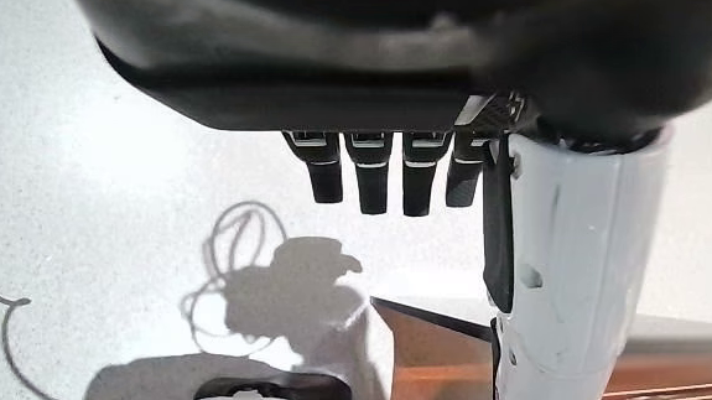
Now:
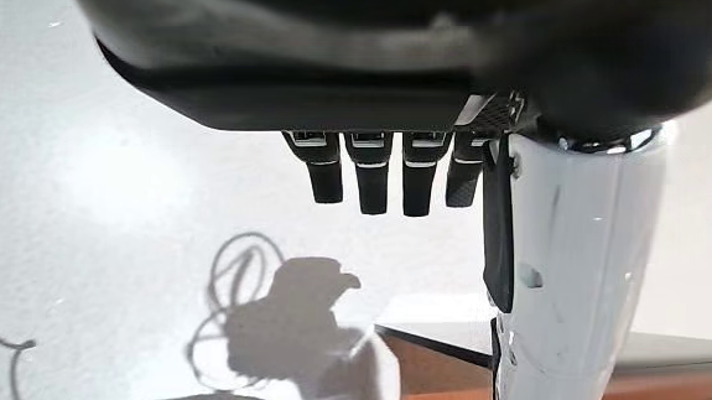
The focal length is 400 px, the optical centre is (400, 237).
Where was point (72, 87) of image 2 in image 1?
[62, 37]
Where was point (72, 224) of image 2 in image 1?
[62, 181]
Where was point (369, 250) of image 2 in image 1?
[368, 221]
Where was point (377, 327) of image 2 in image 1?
[373, 299]
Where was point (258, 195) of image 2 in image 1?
[254, 158]
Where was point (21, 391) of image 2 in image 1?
[11, 347]
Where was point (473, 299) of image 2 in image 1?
[471, 275]
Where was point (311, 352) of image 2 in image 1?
[305, 320]
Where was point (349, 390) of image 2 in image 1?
[343, 360]
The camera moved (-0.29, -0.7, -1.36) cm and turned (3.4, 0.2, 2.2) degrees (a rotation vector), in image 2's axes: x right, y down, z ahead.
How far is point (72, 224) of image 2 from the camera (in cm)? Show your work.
Same point in image 1: (62, 181)
Lens distortion: small
With the camera's turn undone = (62, 181) rotated by (-3.4, -0.2, -2.2) degrees = (60, 218)
Disparity in x = 60 − 72 = -12 px
Pixels from centre = 60 − 400 = -340 px
Depth = (focal length × move right − pixels from centre × move ahead) / disparity = (400 × (-0.29) − (-340) × (-1.36)) / (-12) = (-116 − 462.4) / (-12) = -578.4 / (-12) = 48.2 cm
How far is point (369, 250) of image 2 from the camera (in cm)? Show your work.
Same point in image 1: (368, 221)
Lens distortion: small
With the camera's turn undone = (368, 221) rotated by (-3.4, -0.2, -2.2) degrees = (366, 246)
Disparity in y = 246 − 250 = -4 px, too small to triangulate
Estimated depth ≈ 58.5 cm
